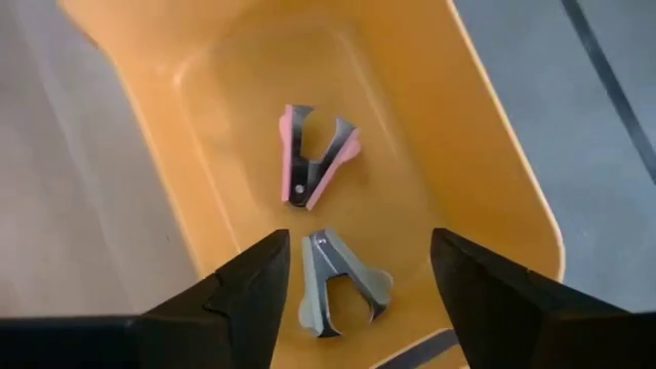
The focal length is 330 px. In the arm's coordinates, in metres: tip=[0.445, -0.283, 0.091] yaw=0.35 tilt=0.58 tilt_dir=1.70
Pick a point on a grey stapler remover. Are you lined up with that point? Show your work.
Grey stapler remover: at (323, 262)
Going straight down, the gripper lands at: (336, 245)
Offset right in the picture ~ -0.007 m
Offset up in the picture ~ -0.009 m
Picture right, in the arm's axes = (cos(yaw), sin(yaw)) = (cos(0.35), sin(0.35)) = (0.939, 0.343)
Picture up, in the arm's axes = (-sin(yaw), cos(yaw)) = (-0.343, 0.939)
Move = offset right * picture right + offset up * picture up = -0.007 * (0.939, 0.343) + (-0.009) * (-0.343, 0.939) = (-0.003, -0.011) m
New position = tip + move = (0.445, -0.283) + (-0.003, -0.011) = (0.442, -0.294) m
Length of the move = sqrt((-0.003)**2 + (-0.011)**2) = 0.011 m
Lined up (within 0.02 m)? 0.011 < 0.02, so yes
